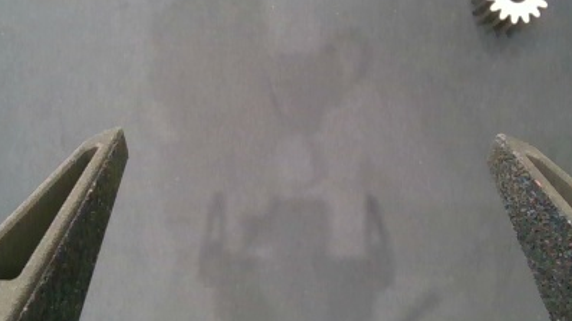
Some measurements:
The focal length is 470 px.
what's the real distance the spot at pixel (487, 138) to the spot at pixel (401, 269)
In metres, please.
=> 0.111 metres
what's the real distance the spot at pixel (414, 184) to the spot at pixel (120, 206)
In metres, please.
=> 0.210 metres
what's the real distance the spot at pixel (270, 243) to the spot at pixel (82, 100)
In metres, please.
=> 0.171 metres
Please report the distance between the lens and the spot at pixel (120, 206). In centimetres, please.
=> 33.2 centimetres
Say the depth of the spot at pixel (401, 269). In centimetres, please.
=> 33.2 centimetres
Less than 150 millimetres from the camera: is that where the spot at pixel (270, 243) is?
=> no
